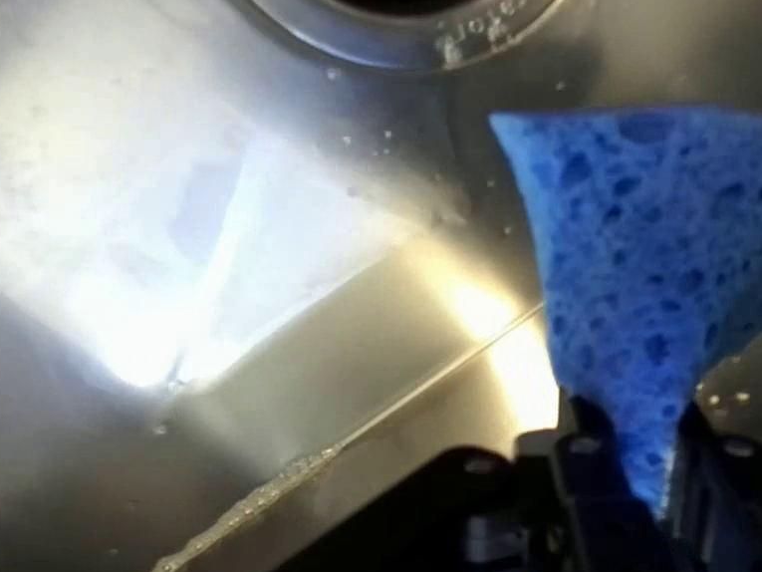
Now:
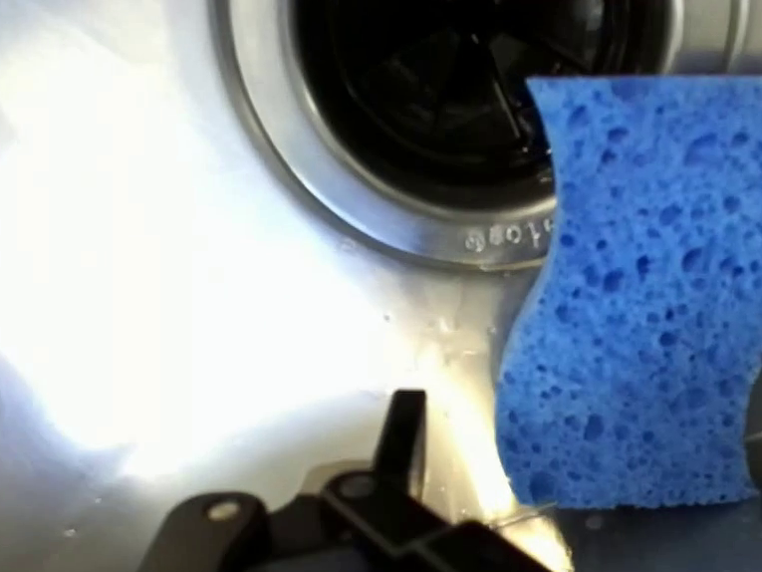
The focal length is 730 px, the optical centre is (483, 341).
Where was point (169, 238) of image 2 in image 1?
[179, 108]
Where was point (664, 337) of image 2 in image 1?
moved
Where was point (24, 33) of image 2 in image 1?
out of view
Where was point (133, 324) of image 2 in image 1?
[170, 200]
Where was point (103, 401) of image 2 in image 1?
[162, 282]
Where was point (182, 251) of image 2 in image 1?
[194, 118]
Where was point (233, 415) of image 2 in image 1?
[277, 268]
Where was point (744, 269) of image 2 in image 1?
moved
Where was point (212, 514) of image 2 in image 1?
on the gripper
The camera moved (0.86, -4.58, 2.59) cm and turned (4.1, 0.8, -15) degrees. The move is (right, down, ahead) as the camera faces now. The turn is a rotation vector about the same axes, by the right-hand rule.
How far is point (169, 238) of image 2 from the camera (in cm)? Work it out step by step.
Match in image 1: (179, 108)
Lens distortion: small
Corrected for the turn = (179, 108) rotated by (-4.1, -0.8, 15) degrees = (237, 93)
Parallax in y = 93 - 238 = -145 px
Pixels from centre = 93 - 341 = -248 px
Depth = (focal length × move down - pixels from centre × move ahead) / parallax = (730 × (-4.58) - (-248) × 2.59) / (-145) = (-3343.4 - (-642.32)) / (-145) = -2701.08 / (-145) = 18.6 cm
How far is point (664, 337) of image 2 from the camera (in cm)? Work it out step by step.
Match in image 1: it moved, so can't triangulate
Depth by eye ≈ 18.0 cm
